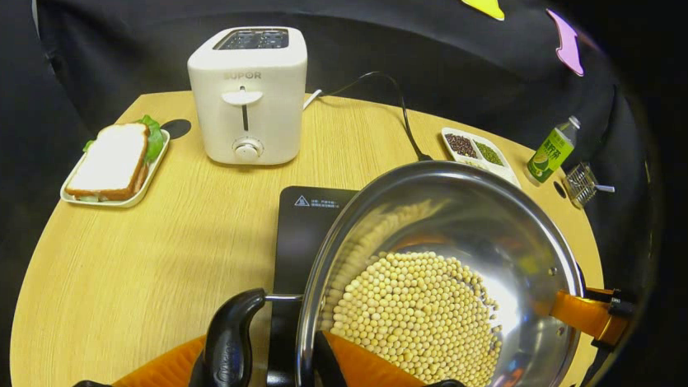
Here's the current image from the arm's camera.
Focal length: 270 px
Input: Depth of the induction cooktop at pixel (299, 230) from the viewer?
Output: 22.0 centimetres.
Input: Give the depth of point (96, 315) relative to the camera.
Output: 14.0 centimetres.
